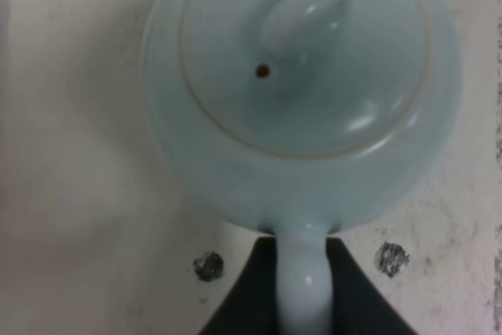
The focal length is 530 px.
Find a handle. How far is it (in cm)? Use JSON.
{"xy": [302, 292], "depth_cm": 9.1}
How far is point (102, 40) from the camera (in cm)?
18.9
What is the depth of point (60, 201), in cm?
18.2
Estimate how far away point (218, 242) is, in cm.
18.1
